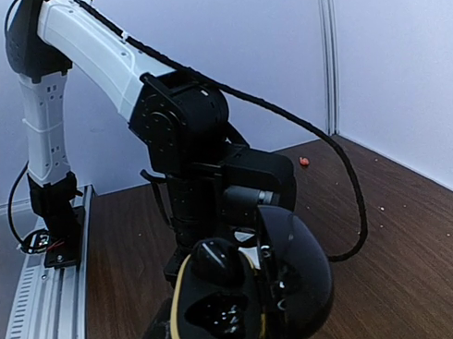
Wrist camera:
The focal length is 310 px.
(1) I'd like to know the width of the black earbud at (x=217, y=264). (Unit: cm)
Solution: Roughly 1.4 centimeters.
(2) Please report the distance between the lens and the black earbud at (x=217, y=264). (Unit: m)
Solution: It's 0.082 meters away.
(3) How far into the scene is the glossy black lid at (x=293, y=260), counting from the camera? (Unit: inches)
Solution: It's 3.1 inches away.
